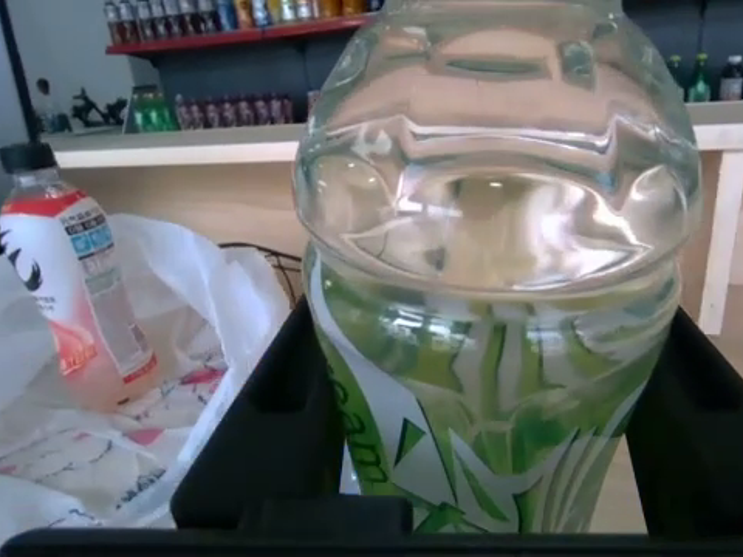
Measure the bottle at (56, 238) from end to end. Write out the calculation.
Physical span ~ 20.2 cm
Endpoints: (15, 146), (129, 398)
Span in pixels = sqrt((129 - 15)**2 + (398 - 146)**2) = 277 px
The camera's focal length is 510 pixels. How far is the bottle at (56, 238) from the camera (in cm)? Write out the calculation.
Depth = focal length * physical span / span in pixels = 510 * 20.2 / 277 = 37.2 cm
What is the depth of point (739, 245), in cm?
46.7
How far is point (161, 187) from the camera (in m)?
0.669
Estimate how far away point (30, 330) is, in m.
0.429
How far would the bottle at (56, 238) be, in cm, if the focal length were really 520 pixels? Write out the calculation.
Depth = focal length * physical span / span in pixels = 520 * 20.2 / 277 = 37.9 cm
